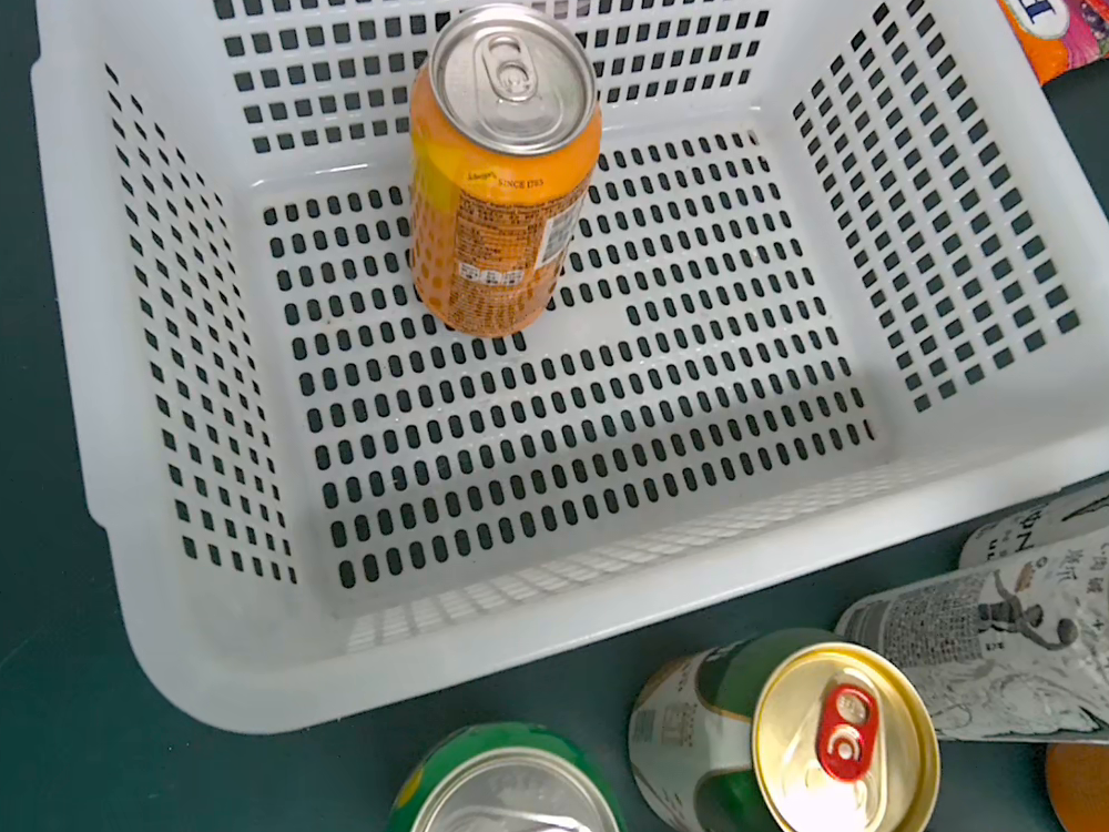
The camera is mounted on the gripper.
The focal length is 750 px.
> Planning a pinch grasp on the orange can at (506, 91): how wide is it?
59 mm
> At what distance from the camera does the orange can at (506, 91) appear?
237 mm
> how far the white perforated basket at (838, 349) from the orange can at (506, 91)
207 mm
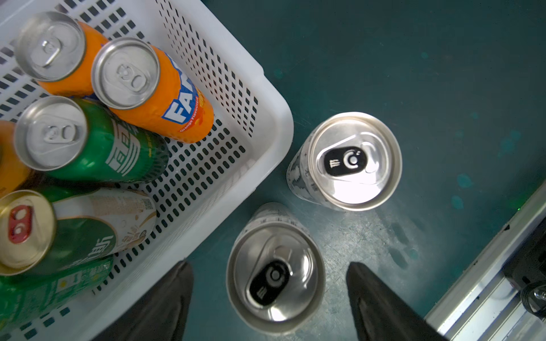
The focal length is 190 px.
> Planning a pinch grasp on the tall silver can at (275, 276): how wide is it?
53 mm
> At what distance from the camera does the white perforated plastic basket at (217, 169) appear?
252 mm
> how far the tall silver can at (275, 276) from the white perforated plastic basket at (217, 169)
173 mm
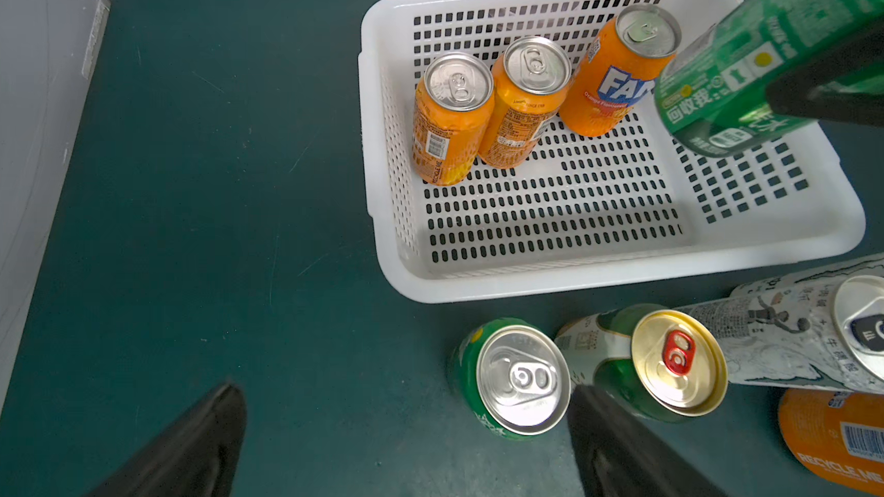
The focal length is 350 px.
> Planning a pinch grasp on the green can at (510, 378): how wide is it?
61 mm
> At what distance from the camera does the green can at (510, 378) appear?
199 mm
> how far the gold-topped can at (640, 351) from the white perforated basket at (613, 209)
181 mm
